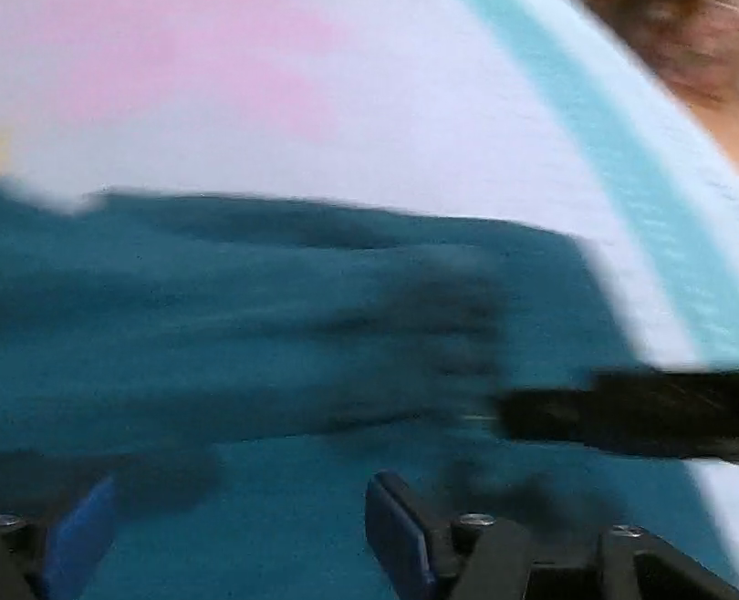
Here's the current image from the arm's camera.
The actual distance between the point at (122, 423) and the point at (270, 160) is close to 189 millimeters.
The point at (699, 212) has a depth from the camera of 501 millimeters.
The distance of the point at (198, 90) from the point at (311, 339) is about 200 millimeters.
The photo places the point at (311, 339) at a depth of 242 millimeters.
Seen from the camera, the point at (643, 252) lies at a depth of 429 millimeters.
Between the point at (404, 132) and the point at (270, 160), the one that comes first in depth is the point at (270, 160).
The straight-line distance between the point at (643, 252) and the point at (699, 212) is 118 millimeters.
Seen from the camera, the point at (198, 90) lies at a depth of 369 millimeters.
